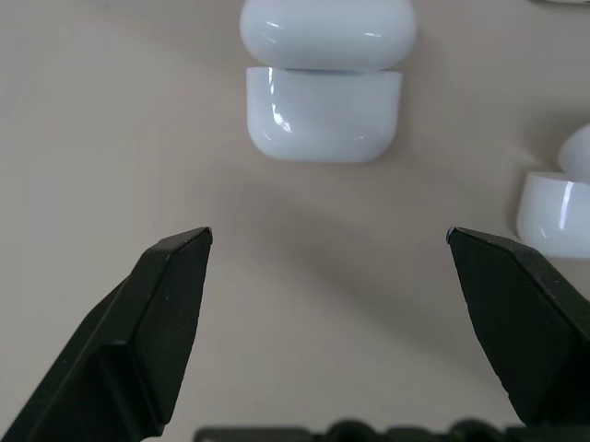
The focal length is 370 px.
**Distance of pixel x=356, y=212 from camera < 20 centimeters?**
Yes.

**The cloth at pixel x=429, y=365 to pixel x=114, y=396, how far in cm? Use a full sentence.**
I don't see the cloth anywhere in the frame.

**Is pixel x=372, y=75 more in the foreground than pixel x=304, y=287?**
Yes.

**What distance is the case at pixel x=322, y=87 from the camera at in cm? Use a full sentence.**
The case at pixel x=322, y=87 sits 10.7 centimeters from the camera.

